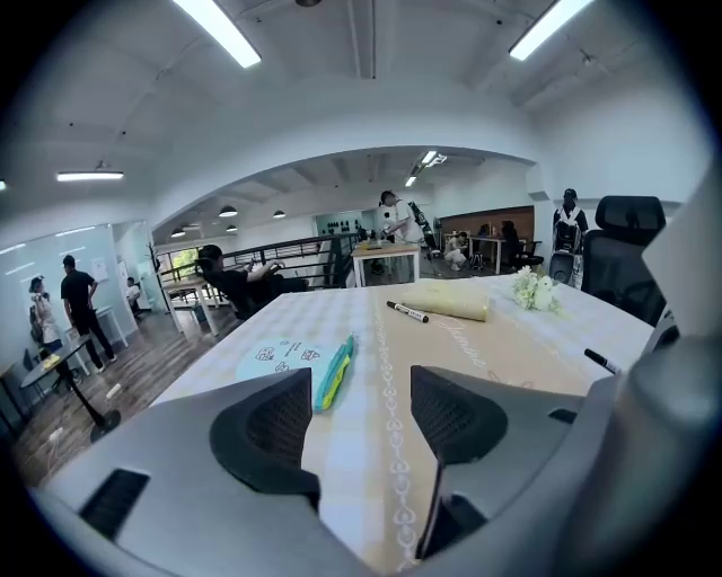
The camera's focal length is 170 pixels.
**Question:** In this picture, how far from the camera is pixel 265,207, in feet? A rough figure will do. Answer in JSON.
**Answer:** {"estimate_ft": 14}

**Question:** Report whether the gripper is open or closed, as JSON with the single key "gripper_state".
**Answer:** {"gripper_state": "open"}

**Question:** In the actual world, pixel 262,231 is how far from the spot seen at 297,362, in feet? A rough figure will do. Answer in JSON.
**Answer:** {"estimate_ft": 18}

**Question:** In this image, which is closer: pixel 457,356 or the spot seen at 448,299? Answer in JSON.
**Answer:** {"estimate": "pixel 457,356"}

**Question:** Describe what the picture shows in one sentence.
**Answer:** A wide-angle view from a gripper shows a table with a checked cloth, markers, a teal and yellow item, a rolled-up yellowish item and white flowers, with several people in a large white room behind it.

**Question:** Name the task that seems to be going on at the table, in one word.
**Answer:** Grasping

